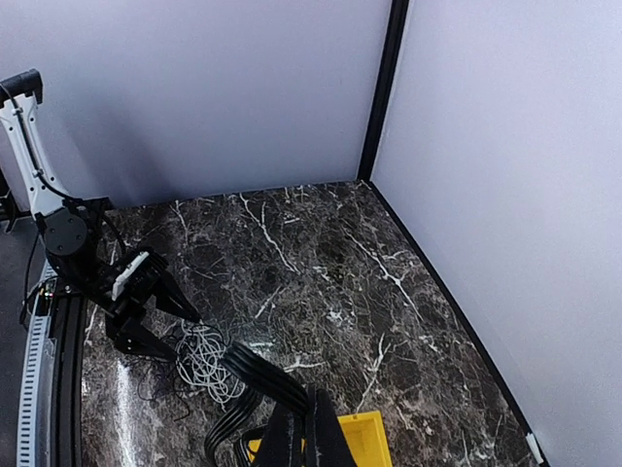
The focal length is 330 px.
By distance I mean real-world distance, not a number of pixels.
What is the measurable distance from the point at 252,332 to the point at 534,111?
590 millimetres

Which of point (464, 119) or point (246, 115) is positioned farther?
point (246, 115)

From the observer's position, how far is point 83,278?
356mm

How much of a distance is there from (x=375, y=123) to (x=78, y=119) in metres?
0.748

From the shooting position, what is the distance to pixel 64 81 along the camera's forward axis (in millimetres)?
537

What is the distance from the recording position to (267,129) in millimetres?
793

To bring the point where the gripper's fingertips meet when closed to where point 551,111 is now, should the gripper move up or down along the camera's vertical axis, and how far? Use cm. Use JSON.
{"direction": "up", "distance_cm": 23.5}

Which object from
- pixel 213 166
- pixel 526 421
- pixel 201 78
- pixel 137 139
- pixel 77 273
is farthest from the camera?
pixel 213 166

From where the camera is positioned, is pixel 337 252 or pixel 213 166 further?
pixel 213 166

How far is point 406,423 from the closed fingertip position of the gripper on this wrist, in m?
0.460

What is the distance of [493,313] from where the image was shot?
0.547 metres

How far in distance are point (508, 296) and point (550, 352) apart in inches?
5.12

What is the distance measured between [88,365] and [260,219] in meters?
0.480

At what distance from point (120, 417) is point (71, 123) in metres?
0.621

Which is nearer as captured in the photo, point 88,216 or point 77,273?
point 77,273

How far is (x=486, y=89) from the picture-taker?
1.616 ft

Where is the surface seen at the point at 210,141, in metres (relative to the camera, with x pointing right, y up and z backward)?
(-0.222, 0.224, -0.766)

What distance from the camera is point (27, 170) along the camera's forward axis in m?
0.353

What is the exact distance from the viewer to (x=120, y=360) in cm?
47.3

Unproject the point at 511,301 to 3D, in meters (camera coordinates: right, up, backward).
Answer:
(0.372, -0.118, -0.503)

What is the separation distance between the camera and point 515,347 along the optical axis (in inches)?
19.39

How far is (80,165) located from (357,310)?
72.1 centimetres

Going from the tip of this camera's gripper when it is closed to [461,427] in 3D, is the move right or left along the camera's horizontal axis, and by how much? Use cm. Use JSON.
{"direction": "right", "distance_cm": 26.0}

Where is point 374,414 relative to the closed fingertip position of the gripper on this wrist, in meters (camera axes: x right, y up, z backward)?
(0.095, -0.184, -0.293)

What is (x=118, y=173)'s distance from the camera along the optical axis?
734 millimetres

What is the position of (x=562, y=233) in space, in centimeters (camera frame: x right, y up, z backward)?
(39.0, 0.2, -39.4)

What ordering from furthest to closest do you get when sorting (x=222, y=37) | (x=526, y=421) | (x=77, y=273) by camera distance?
1. (x=222, y=37)
2. (x=526, y=421)
3. (x=77, y=273)
